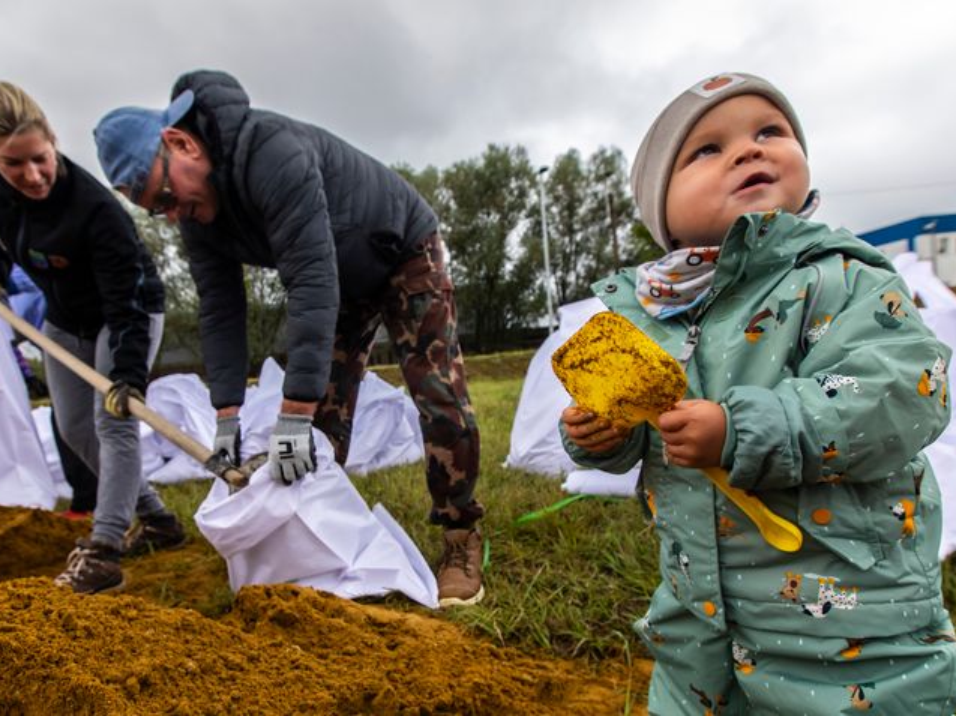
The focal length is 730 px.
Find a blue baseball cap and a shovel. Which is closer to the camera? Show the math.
Blue baseball cap: at (135, 141), depth: about 180.8 cm
Shovel: at (105, 386), depth: about 231.5 cm
Compare the depths: 180.8 < 231.5
Answer: blue baseball cap
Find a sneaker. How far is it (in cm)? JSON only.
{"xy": [461, 568], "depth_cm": 211.0}
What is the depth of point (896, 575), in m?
1.04
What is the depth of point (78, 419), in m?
2.59
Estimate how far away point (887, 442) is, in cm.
99.7
